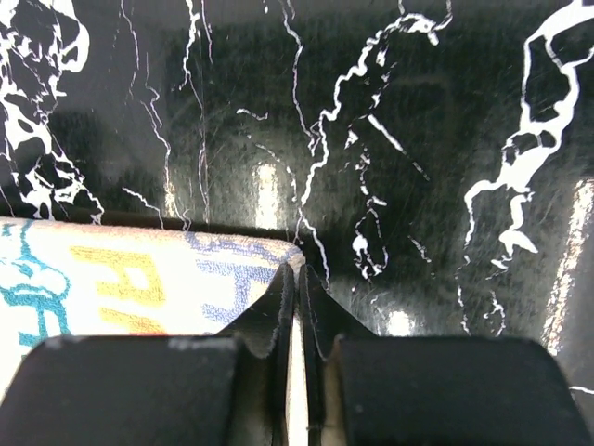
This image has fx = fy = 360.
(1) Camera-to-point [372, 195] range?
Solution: Point [372, 195] lies at roughly 141 mm from the camera.
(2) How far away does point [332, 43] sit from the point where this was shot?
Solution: Looking through the camera, point [332, 43] is about 129 mm away.
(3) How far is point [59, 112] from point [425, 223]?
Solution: A string stretched from point [59, 112] to point [425, 223] would measure 171 mm.
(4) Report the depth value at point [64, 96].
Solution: The camera is separated from point [64, 96] by 164 mm.
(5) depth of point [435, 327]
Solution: The scene depth at point [435, 327] is 150 mm.
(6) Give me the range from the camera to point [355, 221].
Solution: Point [355, 221] has a depth from the camera of 146 mm.
